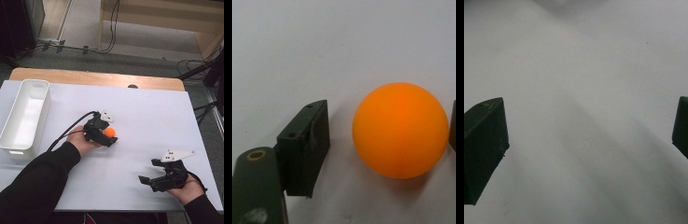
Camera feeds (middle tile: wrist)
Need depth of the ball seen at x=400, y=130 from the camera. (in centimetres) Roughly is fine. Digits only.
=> 7
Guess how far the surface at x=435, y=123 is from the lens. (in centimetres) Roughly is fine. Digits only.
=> 7
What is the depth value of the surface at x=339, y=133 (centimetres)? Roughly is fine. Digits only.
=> 11
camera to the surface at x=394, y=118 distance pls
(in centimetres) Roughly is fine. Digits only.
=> 7
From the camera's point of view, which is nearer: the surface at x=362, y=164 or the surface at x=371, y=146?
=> surface at x=371, y=146
